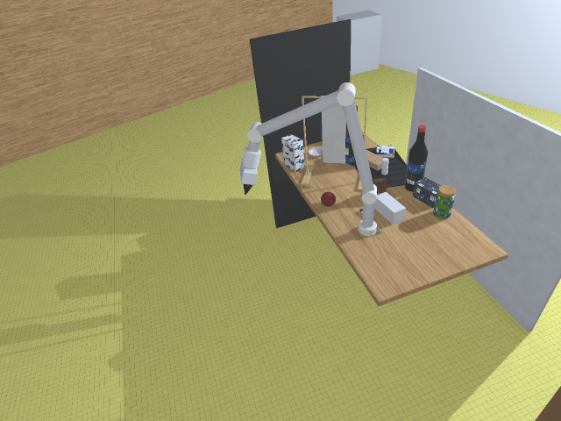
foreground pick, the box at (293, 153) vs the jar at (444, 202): The jar
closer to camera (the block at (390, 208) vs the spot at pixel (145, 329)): The block at (390, 208)
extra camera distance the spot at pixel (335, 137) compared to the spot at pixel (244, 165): 24 cm
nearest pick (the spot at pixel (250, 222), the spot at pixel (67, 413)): The spot at pixel (67, 413)
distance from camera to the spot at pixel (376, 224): 152 cm
